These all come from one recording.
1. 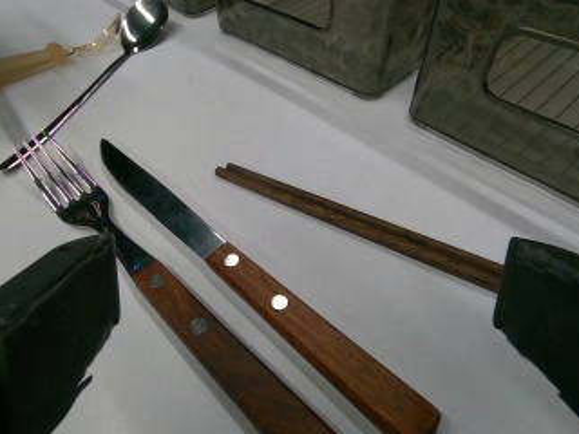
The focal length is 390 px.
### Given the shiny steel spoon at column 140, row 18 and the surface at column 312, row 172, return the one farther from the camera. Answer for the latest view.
the shiny steel spoon at column 140, row 18

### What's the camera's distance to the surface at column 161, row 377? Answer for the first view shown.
about 13.4 cm

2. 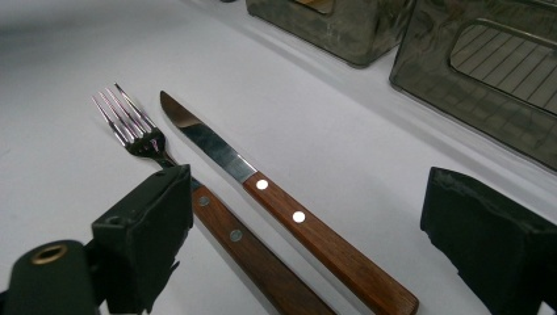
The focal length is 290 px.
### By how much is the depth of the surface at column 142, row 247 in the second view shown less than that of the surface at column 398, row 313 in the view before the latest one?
8.4 cm

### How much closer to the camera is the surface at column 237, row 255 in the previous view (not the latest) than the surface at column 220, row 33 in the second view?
11.3 cm

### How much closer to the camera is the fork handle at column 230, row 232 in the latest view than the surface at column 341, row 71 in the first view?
9.9 cm

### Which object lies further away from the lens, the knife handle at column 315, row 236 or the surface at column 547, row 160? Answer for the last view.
the surface at column 547, row 160

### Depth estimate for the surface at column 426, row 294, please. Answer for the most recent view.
about 12.3 cm

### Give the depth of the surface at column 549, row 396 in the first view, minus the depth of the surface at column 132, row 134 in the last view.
-6.1 cm

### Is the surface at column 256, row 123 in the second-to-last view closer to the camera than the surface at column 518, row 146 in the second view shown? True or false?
false

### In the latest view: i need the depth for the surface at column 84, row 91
about 22.2 cm

